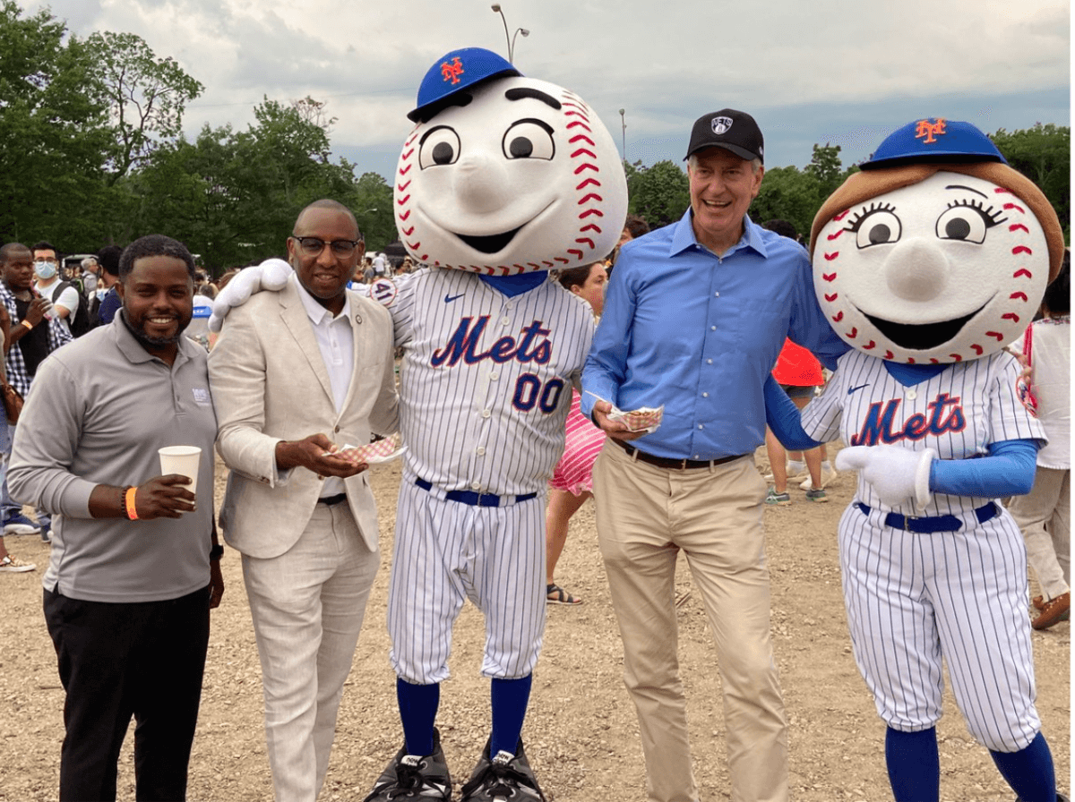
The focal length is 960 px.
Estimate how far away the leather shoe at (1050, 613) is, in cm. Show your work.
Opposite edges: (1030, 610), (1069, 610)
Physical span parallel to the image plane ≈ 22.1 cm
Span in the image = 1069 − 1030 = 39 px
Distance from the camera = focal length × physical span / span in the image = 960 × 22.1 / 39 = 544.0 cm
